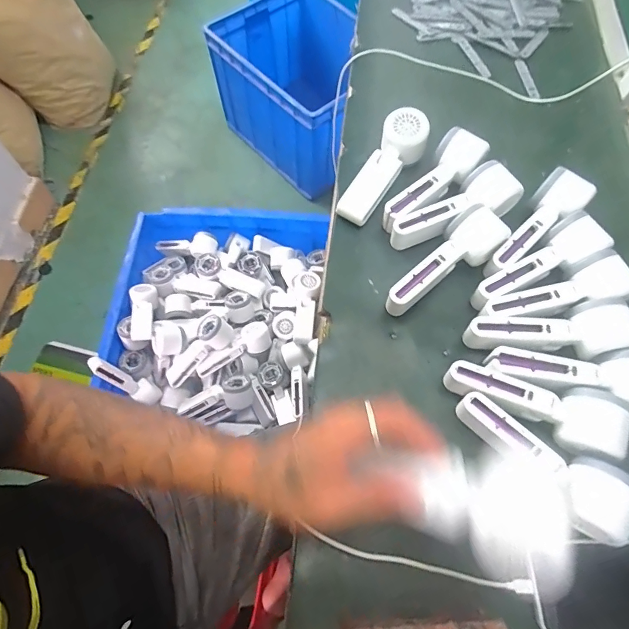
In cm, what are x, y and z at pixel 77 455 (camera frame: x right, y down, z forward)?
(-20.0, 11.9, 34.5)

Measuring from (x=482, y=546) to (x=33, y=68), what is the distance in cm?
178.0

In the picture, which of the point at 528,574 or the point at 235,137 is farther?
the point at 235,137

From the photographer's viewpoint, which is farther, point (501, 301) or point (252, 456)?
point (501, 301)

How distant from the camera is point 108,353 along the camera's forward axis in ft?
2.81

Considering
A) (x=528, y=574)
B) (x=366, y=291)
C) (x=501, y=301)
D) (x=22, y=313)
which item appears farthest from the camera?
(x=22, y=313)

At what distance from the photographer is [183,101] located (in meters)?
1.66

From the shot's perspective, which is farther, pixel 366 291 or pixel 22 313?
pixel 22 313

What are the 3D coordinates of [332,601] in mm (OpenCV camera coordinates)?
(16, 255, 364)

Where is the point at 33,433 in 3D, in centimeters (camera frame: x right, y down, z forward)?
(-23.6, 10.0, 34.3)

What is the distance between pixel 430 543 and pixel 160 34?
225.8cm

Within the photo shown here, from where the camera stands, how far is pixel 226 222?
1013 millimetres

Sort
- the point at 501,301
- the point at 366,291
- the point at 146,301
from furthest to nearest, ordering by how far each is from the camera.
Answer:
1. the point at 146,301
2. the point at 366,291
3. the point at 501,301

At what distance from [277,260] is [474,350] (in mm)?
632

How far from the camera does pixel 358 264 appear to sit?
0.51 m

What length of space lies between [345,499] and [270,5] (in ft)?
5.42

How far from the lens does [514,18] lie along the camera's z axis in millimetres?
693

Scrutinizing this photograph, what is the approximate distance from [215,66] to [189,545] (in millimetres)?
1460

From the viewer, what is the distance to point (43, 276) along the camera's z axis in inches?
52.97

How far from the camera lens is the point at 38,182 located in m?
1.39

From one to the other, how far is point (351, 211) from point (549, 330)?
0.26 metres

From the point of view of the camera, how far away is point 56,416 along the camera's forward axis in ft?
1.14

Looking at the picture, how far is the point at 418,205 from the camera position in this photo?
1.628 feet
